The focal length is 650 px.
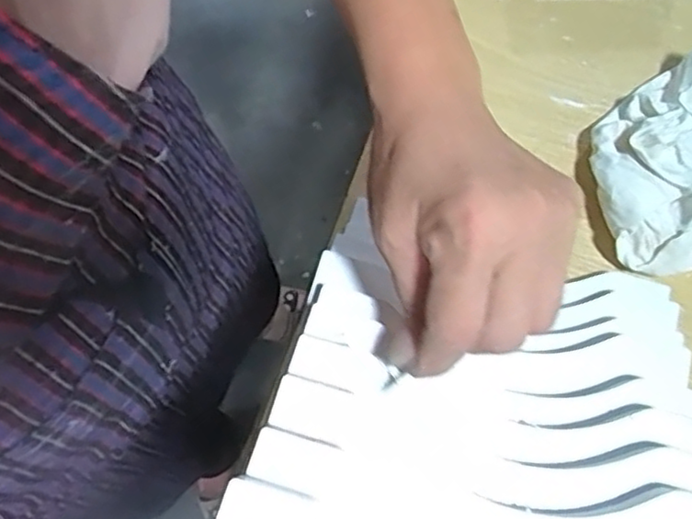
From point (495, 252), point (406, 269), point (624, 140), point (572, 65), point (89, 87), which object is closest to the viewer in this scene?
point (89, 87)

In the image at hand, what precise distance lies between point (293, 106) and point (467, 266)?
127.6 cm

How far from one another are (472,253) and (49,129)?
13.9cm

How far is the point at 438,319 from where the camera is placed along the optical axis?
9.41 inches

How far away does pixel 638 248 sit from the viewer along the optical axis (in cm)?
37.3

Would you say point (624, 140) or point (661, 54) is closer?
point (624, 140)

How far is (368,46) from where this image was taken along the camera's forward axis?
278mm

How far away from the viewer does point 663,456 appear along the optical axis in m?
0.268

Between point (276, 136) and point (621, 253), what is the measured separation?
1147 millimetres

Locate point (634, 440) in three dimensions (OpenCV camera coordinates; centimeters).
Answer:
(12.5, 7.8, 27.6)

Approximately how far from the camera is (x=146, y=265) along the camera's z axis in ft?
1.079

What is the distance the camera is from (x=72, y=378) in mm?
309

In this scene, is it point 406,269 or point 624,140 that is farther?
point 624,140

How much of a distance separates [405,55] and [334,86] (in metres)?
1.178

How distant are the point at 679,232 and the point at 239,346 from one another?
0.556 meters

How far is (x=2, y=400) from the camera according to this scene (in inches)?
11.17

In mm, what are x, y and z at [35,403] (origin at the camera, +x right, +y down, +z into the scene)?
(-136, 63, 297)

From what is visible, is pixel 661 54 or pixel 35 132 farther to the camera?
pixel 661 54

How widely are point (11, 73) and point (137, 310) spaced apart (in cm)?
18.5

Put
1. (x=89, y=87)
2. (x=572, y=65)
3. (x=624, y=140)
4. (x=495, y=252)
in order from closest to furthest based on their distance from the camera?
(x=89, y=87) → (x=495, y=252) → (x=624, y=140) → (x=572, y=65)

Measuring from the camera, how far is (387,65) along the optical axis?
0.884 feet

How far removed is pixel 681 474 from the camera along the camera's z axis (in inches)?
10.29

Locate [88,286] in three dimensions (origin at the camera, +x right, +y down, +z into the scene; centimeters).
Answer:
(-11.5, 1.2, 30.1)
